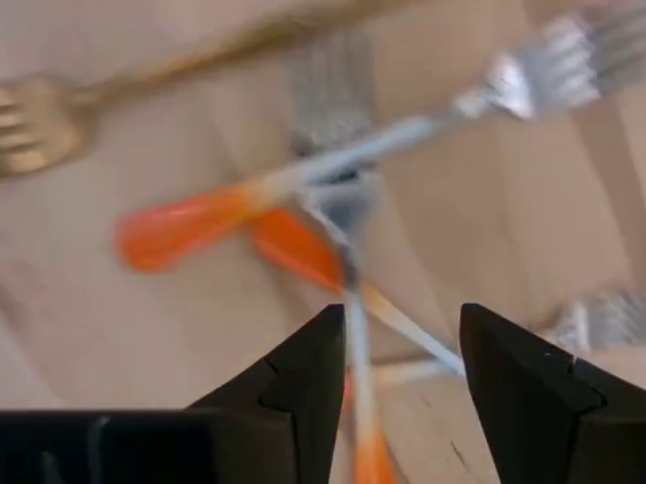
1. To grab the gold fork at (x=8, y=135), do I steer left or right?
left
